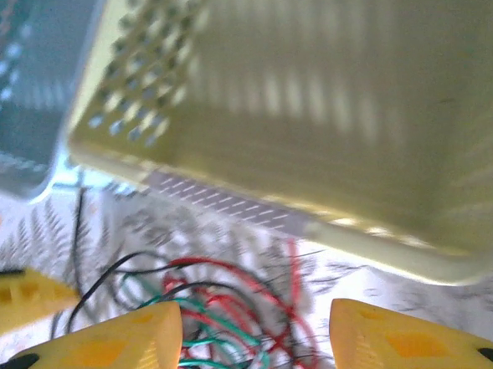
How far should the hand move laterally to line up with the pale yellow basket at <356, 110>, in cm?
Roughly 6.5 centimeters to the right for the pale yellow basket at <356, 110>.
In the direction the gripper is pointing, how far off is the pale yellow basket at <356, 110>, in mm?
Around 137 millimeters forward.
